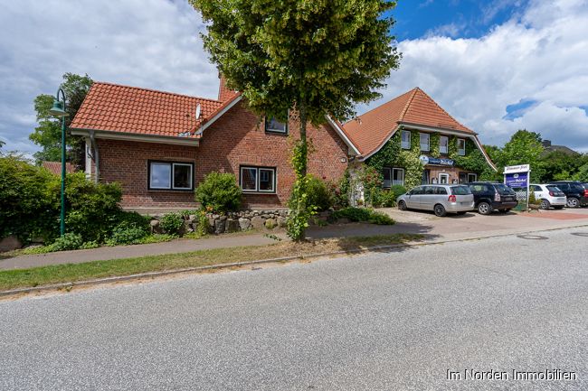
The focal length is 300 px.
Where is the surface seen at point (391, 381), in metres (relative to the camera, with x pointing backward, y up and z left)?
(-2.60, -1.64, -0.86)

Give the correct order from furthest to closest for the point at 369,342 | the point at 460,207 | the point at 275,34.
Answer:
the point at 460,207 > the point at 275,34 > the point at 369,342

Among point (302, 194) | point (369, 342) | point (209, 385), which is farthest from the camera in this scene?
point (302, 194)

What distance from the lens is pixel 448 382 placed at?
2602mm

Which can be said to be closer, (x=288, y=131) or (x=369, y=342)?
(x=369, y=342)

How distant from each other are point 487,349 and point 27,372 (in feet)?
15.2

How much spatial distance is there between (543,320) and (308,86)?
253 inches

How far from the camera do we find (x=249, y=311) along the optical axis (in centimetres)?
423

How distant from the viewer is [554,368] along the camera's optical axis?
2.78m

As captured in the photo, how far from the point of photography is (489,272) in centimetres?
592

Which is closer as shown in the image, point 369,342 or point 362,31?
point 369,342

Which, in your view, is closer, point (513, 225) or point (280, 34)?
point (280, 34)

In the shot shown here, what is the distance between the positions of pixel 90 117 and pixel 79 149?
10196 millimetres

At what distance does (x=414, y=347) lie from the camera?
10.4 feet

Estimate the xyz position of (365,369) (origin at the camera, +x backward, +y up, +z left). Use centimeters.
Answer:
(-279, -165, -67)

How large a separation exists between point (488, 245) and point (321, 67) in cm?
702

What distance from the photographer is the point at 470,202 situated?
585 inches

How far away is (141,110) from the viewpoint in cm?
1282

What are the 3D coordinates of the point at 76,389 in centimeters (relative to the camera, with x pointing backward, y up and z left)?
(-259, -170, 191)

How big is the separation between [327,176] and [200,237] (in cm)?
748

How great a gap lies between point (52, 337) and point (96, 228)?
21.8 feet

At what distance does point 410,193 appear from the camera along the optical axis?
17.1 m

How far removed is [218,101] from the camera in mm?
15344
